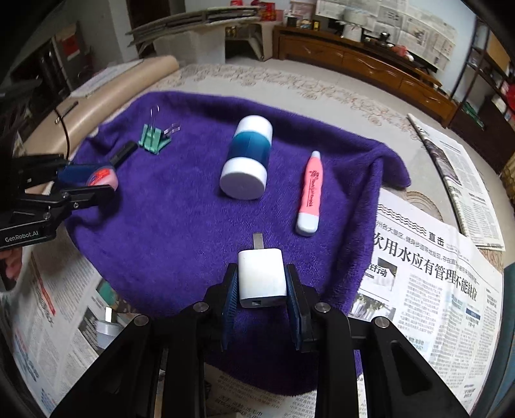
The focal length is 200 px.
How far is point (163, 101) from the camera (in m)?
0.223
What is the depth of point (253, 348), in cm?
11.0
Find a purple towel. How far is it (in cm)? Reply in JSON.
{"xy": [169, 237], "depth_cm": 14.8}
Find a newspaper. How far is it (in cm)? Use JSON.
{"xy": [426, 279], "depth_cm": 13.1}
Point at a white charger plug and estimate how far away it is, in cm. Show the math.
Position in the image: (261, 279)
Endpoints: (238, 272), (284, 268)
Size in pixels = √((284 − 238)² + (272 − 268)²) = 46 px
True size ≈ 2.5 cm
Distance from the camera = focal length × true size ÷ size in pixels = 200 × 2.5 ÷ 46 = 10.9 cm
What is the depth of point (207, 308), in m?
0.073
